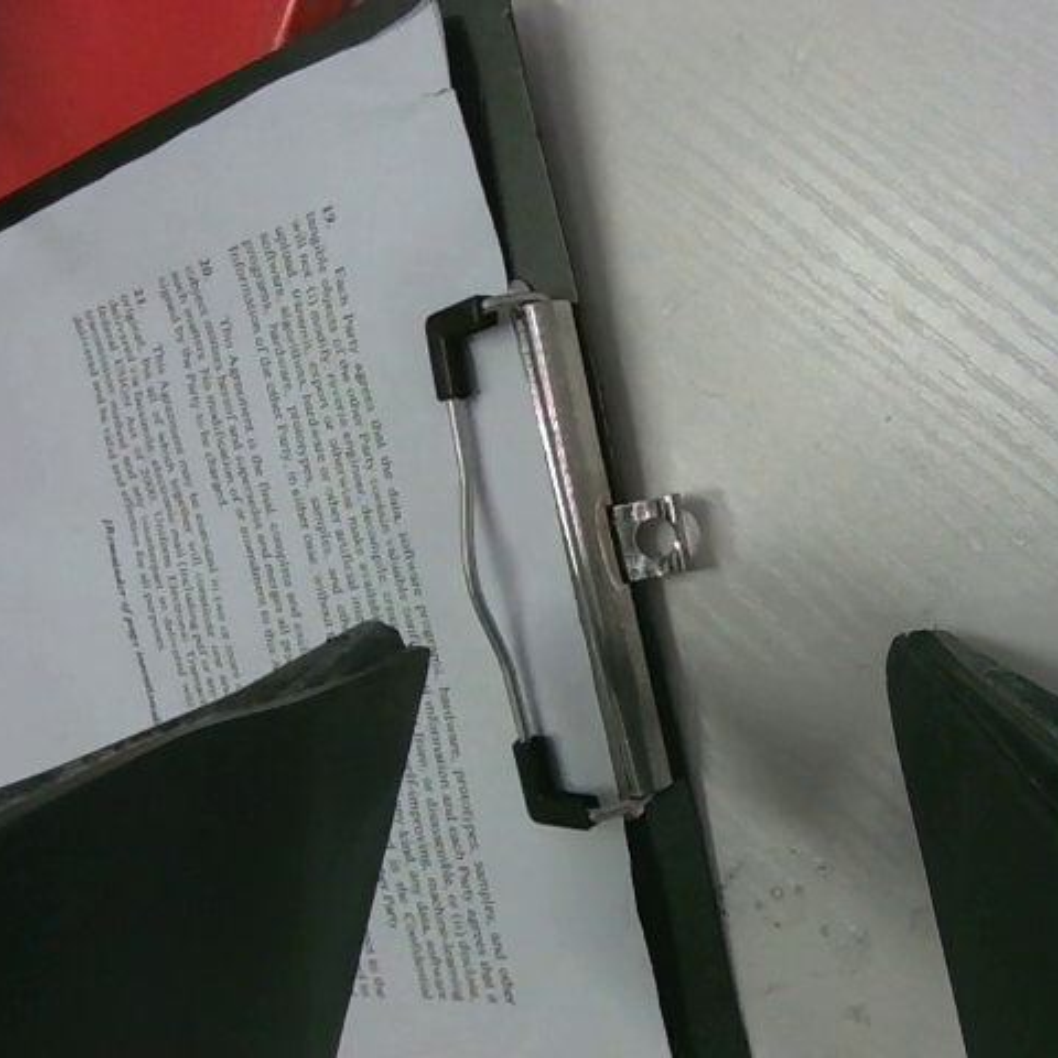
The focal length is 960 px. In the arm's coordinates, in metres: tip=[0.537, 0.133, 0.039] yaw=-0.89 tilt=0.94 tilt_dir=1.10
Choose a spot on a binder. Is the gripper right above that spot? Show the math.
Binder: pixel (536, 307)
Spot straight below the gripper: (710, 627)
Offset right in the picture ≈ -0.027 m
Offset up in the picture ≈ 0.055 m
Picture right, in the arm's axes = (cos(yaw), sin(yaw)) = (cos(-0.89), sin(-0.89)) = (0.629, -0.777)
Picture up, in the arm's axes = (-sin(yaw), cos(yaw)) = (0.777, 0.629)
Move = offset right * picture right + offset up * picture up = -0.027 * (0.629, -0.777) + 0.055 * (0.777, 0.629) = (0.026, 0.056) m
Goal = tip + move = (0.537, 0.133) + (0.026, 0.056) = (0.563, 0.189) m
Distance to move = sqrt(0.026^2 + 0.056^2) = 0.062 m
Lined up (within 0.02 m)? 0.062 >= 0.02, so no
